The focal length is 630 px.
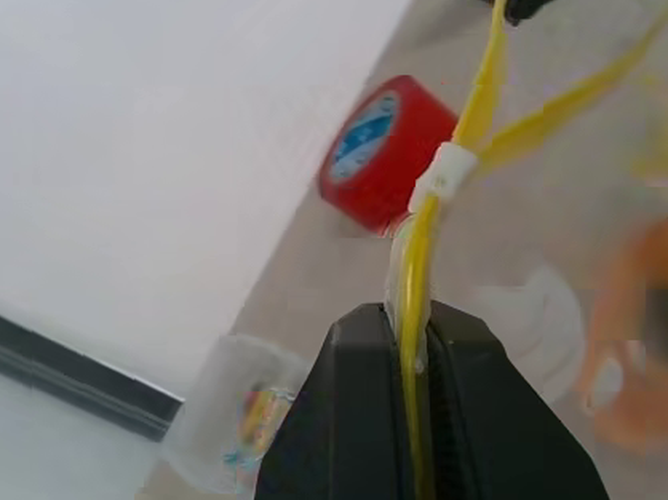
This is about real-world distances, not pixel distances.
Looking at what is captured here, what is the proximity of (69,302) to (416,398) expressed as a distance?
758 mm

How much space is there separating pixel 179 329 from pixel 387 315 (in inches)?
29.80

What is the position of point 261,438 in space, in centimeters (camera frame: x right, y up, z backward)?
(-4.7, -12.2, -40.3)

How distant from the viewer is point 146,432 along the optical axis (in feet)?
2.56

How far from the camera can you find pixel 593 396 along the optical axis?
234 millimetres

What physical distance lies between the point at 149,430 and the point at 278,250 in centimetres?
32.8

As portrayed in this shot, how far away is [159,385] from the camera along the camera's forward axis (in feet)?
2.69

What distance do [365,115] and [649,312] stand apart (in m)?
0.31

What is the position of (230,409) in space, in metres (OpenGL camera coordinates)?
(-0.079, -0.123, -0.482)

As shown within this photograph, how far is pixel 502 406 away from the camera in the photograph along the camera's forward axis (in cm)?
6.7

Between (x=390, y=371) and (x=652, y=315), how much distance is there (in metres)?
0.20

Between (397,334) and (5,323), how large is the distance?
776 millimetres

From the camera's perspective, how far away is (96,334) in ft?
2.54

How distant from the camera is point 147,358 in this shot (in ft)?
2.64

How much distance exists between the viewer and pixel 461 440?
6.4 centimetres

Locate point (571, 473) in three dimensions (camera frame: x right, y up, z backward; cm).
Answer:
(2.4, -2.2, -6.2)

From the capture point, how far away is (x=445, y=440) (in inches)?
2.69

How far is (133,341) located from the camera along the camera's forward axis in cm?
78.9
